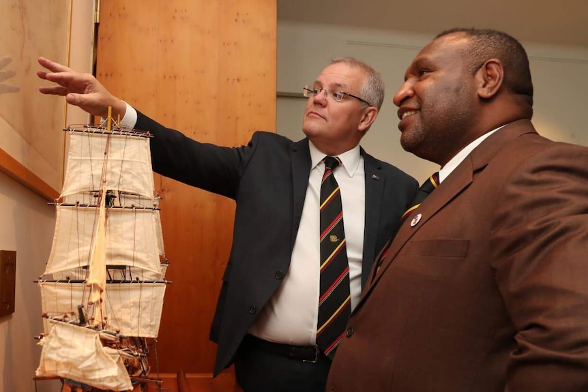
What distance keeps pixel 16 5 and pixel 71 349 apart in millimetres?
789

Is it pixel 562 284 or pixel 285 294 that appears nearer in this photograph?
pixel 562 284

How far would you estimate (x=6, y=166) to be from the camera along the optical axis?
1220 millimetres

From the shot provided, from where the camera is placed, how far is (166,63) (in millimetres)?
2887

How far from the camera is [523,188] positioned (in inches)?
40.9

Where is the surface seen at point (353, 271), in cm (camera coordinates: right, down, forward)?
(21, 27, 203)

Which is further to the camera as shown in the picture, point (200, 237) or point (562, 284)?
point (200, 237)

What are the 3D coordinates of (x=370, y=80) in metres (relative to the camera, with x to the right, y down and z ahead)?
(0.32, -0.49, 2.39)

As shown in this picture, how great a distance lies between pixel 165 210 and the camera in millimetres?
2779

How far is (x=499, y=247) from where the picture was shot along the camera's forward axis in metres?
1.05

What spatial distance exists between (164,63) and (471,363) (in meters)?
2.27

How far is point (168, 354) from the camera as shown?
107 inches

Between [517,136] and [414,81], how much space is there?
392 millimetres

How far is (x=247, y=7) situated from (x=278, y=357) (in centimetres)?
188

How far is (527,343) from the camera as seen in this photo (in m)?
0.93

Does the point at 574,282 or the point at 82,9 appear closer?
the point at 574,282

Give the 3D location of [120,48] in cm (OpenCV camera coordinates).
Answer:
(-87, -74, 285)

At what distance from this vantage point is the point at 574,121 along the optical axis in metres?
5.25

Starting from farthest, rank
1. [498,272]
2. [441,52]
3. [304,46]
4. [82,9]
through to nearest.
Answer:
[304,46] > [82,9] > [441,52] > [498,272]

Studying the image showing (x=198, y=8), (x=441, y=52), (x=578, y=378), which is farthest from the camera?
(x=198, y=8)

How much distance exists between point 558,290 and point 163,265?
1.29m

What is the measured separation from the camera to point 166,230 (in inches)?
109

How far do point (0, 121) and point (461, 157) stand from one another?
1.09 meters
